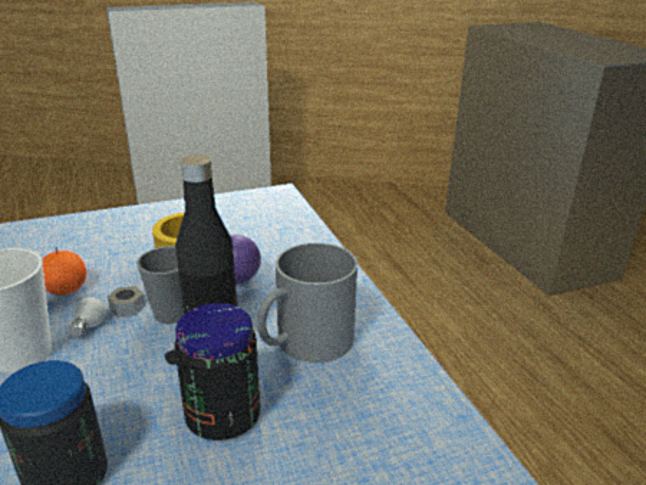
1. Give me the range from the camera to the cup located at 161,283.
Approximately 69.9 centimetres.
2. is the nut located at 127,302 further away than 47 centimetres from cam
yes
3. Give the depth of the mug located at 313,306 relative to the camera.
It's about 63.9 centimetres away.
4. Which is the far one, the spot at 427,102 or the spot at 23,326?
Probably the spot at 427,102.
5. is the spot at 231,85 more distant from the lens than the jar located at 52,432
yes
